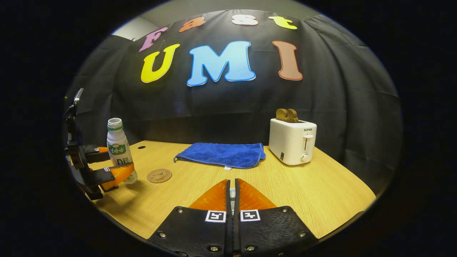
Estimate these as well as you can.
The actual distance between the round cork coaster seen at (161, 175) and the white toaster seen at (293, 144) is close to 454mm.
